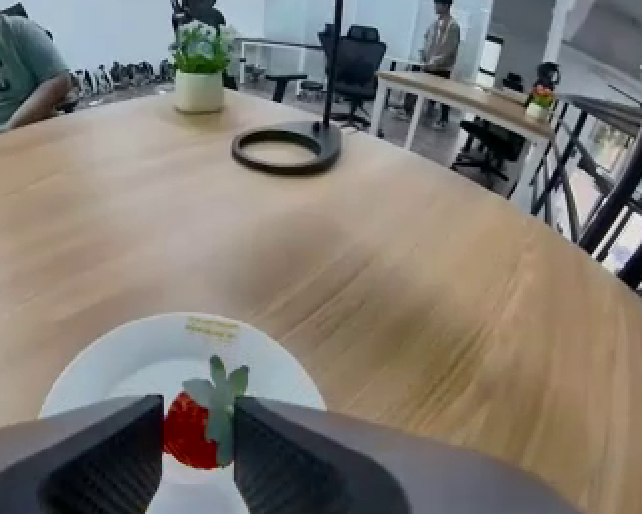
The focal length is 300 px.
farther one between the strawberry @ (189, 433) and the white plate @ (129, 358):
white plate
point (327, 120)-point (92, 366) closer to camera:
point (92, 366)
camera range to point (127, 262) (inches):
8
